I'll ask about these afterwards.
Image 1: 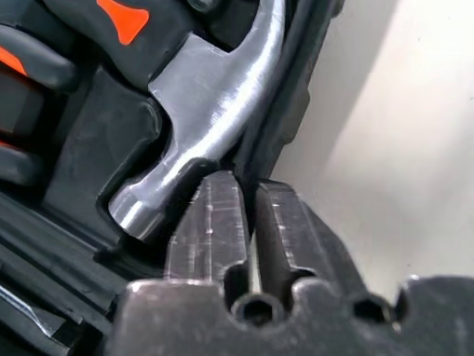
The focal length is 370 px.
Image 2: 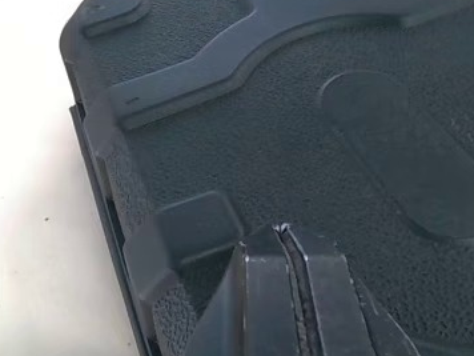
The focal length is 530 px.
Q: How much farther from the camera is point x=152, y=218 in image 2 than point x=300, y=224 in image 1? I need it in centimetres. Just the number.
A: 4.3
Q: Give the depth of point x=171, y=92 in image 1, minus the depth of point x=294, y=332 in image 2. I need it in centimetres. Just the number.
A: 5.2
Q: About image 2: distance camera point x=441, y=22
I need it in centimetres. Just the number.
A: 15.4
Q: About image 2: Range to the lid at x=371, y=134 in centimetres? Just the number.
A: 12.8
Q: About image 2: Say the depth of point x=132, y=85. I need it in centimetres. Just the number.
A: 15.0
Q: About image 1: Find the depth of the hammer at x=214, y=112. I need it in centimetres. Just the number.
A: 11.1
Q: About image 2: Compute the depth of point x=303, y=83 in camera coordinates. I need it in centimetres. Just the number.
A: 14.2
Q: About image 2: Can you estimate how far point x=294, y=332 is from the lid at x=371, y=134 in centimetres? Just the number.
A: 7.5
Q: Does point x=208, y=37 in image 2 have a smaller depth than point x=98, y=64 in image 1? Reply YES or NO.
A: NO
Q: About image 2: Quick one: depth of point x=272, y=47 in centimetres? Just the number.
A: 15.2
